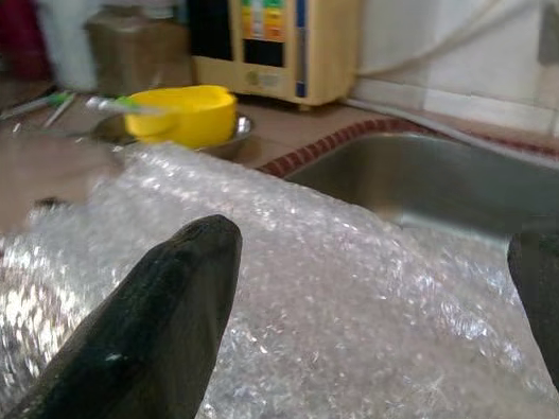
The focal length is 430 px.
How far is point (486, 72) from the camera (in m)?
0.605
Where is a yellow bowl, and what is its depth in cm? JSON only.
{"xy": [199, 120], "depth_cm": 41.1}
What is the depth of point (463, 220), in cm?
60.4
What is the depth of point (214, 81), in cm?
63.8
